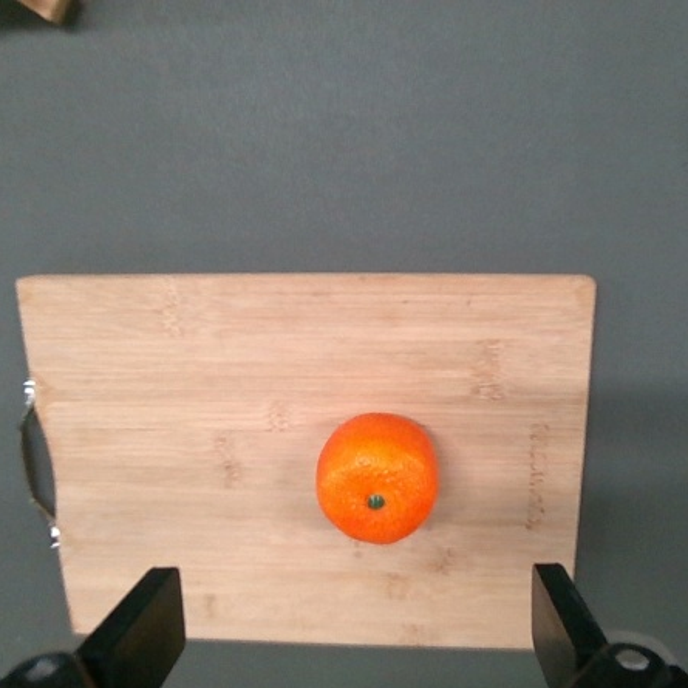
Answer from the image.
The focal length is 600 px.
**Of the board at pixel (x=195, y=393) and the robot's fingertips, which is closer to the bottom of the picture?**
The robot's fingertips.

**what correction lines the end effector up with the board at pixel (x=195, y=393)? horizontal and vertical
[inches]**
Left by 4 in, then up by 1 in.

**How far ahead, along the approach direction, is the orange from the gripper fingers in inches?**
Approx. 6 in.

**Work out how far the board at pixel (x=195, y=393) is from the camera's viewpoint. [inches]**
Approx. 14 in.

